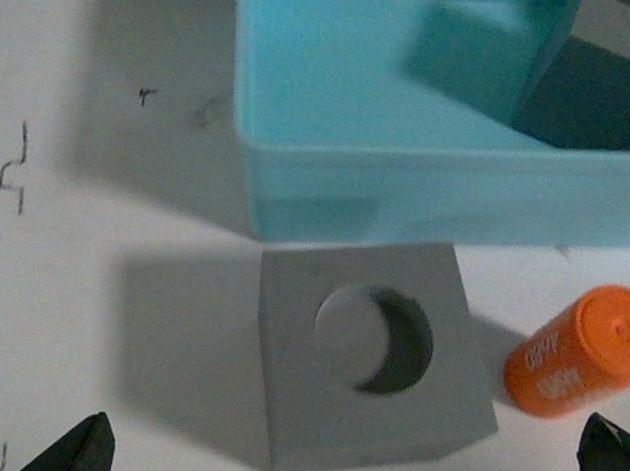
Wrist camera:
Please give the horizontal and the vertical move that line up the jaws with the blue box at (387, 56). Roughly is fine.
right: 69 millimetres, up: 14 millimetres
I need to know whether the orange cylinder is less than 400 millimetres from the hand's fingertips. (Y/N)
Y
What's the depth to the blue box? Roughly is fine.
420 millimetres
